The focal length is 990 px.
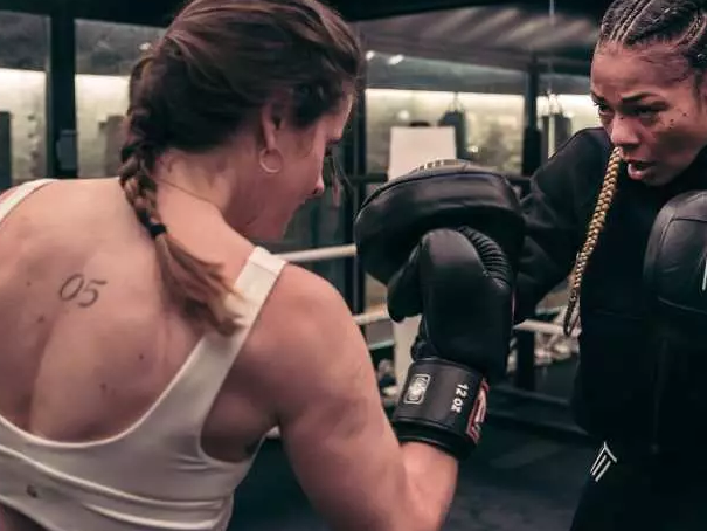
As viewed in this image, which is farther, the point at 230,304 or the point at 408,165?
the point at 408,165

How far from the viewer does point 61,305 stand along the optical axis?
808mm

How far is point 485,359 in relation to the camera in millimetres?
1035

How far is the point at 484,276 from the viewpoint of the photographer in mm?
1071

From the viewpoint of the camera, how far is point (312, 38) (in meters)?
0.81

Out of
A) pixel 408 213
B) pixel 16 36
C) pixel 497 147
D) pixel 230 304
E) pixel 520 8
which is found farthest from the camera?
pixel 497 147

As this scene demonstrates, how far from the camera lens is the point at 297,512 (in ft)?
10.1

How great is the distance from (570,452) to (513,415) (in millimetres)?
278

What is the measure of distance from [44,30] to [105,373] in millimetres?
3243

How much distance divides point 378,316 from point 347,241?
0.69m

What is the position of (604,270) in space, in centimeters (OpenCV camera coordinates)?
(37, 1, 143)

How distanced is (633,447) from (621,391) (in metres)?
0.08

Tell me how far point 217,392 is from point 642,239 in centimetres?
84

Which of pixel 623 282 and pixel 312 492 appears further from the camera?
pixel 623 282

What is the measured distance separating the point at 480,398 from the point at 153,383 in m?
0.38

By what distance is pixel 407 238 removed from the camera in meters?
1.28

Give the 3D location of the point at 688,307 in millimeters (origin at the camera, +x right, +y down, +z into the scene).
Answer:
(413, 51, 1206)

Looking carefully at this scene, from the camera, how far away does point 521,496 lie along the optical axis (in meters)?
3.21

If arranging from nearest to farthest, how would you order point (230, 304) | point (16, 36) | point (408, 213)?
point (230, 304) → point (408, 213) → point (16, 36)

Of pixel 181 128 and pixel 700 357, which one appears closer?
pixel 181 128

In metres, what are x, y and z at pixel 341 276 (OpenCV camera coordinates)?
(-0.06, 0.06, 5.21)

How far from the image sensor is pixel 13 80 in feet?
12.3

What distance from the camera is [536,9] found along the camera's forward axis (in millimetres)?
4402
